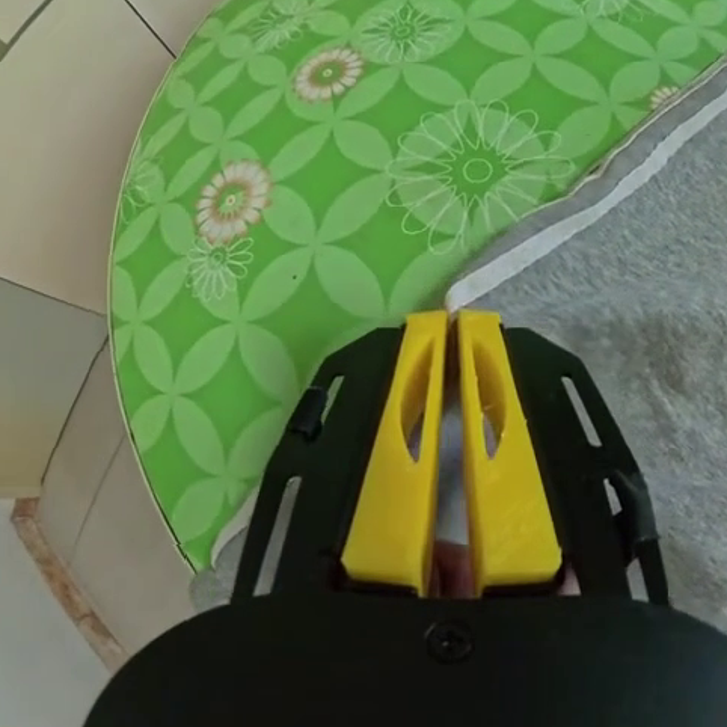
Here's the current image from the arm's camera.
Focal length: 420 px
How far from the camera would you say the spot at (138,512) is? 1.443 m
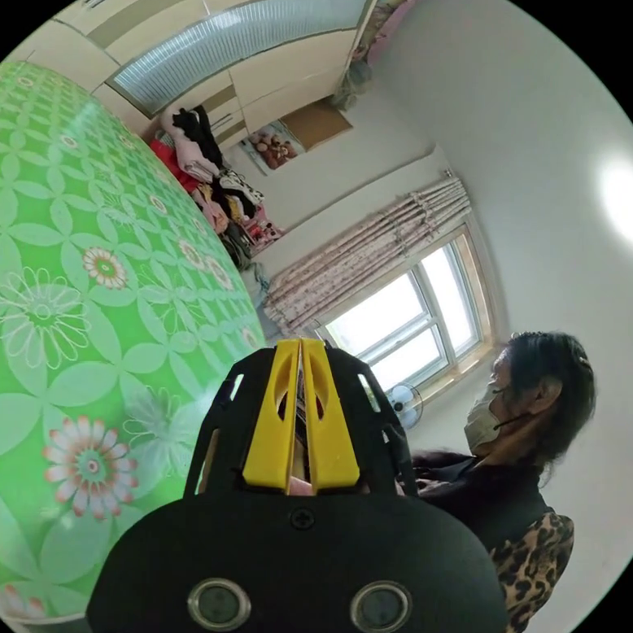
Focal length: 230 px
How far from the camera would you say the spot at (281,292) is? 2.306 m
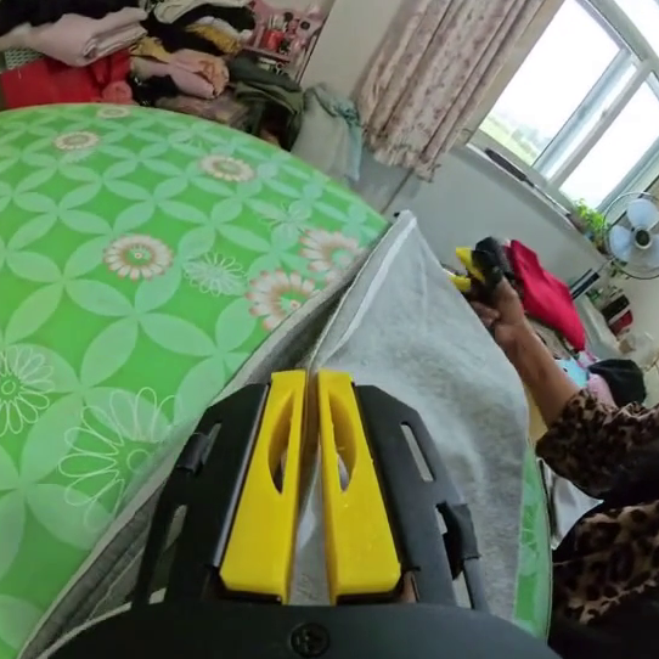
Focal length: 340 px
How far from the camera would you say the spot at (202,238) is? 0.392 m
